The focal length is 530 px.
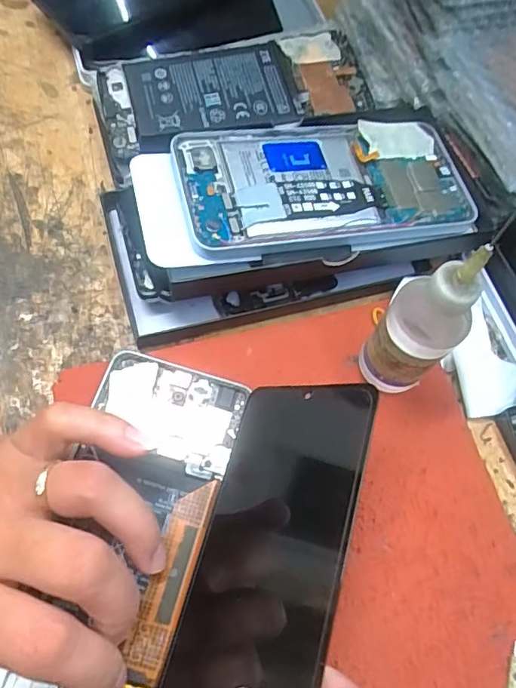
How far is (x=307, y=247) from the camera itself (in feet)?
0.873

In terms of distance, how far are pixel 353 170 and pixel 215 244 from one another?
0.091m

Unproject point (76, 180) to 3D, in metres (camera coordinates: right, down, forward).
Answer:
(-0.110, -0.099, 0.324)

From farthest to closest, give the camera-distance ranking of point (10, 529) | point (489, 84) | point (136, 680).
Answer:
point (489, 84) > point (136, 680) > point (10, 529)

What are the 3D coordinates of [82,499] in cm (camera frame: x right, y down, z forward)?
(-6.5, 5.8, 19.8)

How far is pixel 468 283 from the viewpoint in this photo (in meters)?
0.201

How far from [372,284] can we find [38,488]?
19.3cm

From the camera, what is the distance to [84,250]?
0.306 meters

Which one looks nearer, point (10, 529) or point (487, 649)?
point (10, 529)

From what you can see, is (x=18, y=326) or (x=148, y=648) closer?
(x=148, y=648)

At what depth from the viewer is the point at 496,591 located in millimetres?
245

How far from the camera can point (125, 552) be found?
210 millimetres

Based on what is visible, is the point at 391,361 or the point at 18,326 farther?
the point at 18,326

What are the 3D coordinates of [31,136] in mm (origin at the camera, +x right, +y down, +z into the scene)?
(-141, -129, 333)

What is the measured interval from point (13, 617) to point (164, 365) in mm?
125

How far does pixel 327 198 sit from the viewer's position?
0.276 meters

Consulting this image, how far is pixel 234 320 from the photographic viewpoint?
28.6 cm

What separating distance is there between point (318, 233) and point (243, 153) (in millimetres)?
60

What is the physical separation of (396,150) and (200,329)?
0.486ft

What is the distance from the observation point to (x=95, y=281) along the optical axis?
298 mm

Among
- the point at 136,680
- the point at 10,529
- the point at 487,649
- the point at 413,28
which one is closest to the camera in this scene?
the point at 10,529

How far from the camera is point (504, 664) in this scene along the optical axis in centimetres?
23.2
